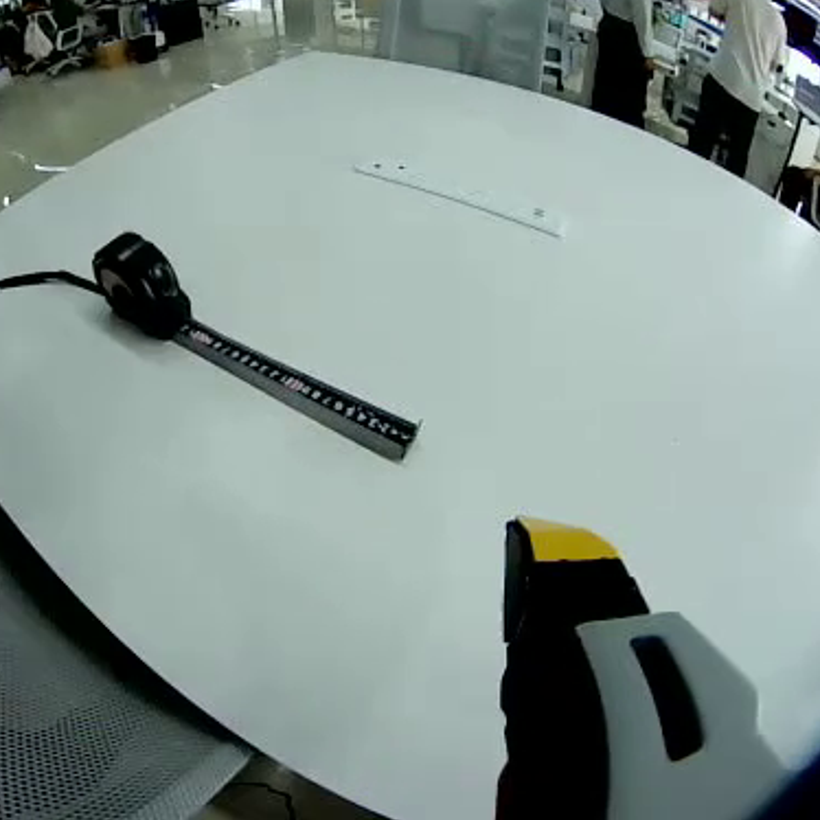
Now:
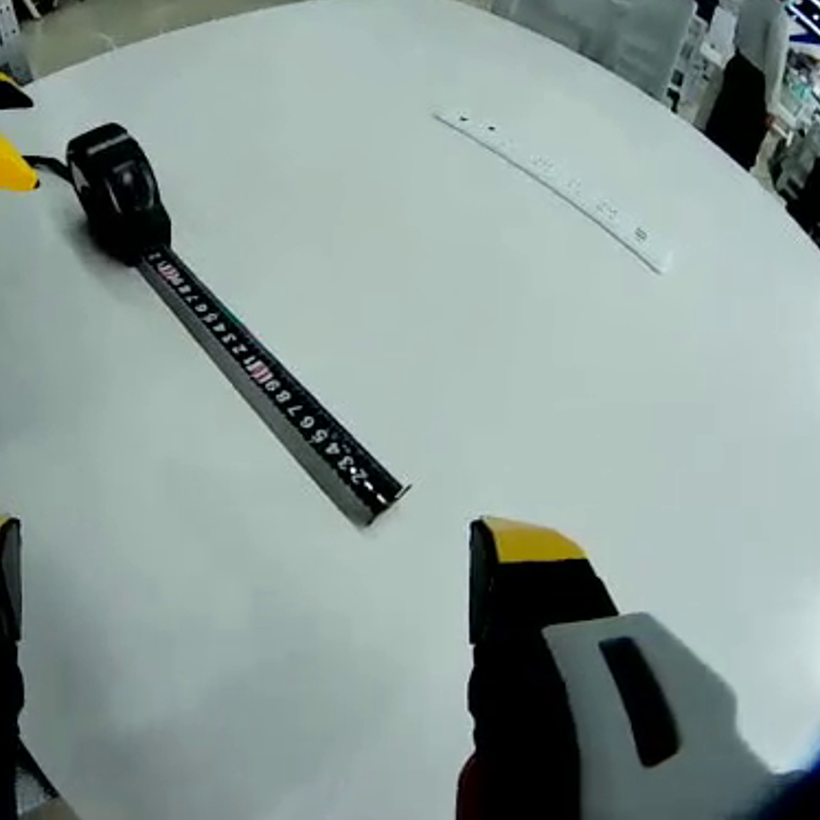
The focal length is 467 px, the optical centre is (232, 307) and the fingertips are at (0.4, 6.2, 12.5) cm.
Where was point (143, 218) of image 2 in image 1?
[171, 301]
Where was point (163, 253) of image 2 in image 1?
[190, 324]
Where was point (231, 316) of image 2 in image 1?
[259, 355]
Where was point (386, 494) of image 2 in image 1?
[408, 434]
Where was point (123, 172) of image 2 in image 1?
[155, 269]
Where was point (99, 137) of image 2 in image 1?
[122, 245]
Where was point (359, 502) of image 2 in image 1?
[388, 445]
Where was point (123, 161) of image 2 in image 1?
[155, 262]
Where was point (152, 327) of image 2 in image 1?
[201, 378]
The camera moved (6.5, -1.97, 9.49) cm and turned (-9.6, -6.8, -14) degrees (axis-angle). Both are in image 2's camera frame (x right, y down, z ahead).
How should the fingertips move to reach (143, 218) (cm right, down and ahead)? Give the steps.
In image 1: (171, 301)
Lens distortion: small
Corrected for the turn = (171, 301) rotated by (9.6, 6.8, 14) degrees = (239, 215)
Disparity in x = 239 − 143 = 96 px
Pixels from centre = 239 − 232 = 7 px
Depth = (focal length × move right − pixels from centre × move ahead) / disparity = (467 × 6.5 − 7 × 9.49) / 96 = (3035.5 − 66.43) / 96 = 2969.07 / 96 = 30.9 cm
Right of the camera ≈ -6.0 cm
Down from the camera ≈ -6.1 cm
Offset = (right, down, depth) − fingertips = (-6.0, -6.1, 30.9) − (0.4, 6.2, 12.5) = (-6.4, -12.3, 18.4) cm
Between the fingers? no
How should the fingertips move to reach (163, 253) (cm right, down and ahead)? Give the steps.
In image 1: (190, 324)
Lens distortion: small
Corrected for the turn = (190, 324) rotated by (9.6, 6.8, 14) degrees = (252, 242)
Disparity in x = 252 − 163 = 89 px
Pixels from centre = 252 − 232 = 20 px
Depth = (focal length × move right − pixels from centre × move ahead) / disparity = (467 × 6.5 − 20 × 9.49) / 89 = (3035.5 − 189.8) / 89 = 2845.7 / 89 = 32.0 cm
Right of the camera = (x − centre x) × depth / focal length = (163 − 232) × 32.0 / 467 = -4.7 cm
Down from the camera = (y − centre y) × depth / focal length = (253 − 307) × 32.0 / 467 = -3.7 cm
Offset = (right, down, depth) − fingertips = (-4.7, -3.7, 32.0) − (0.4, 6.2, 12.5) = (-5.1, -9.9, 19.5) cm
Between the fingers? no
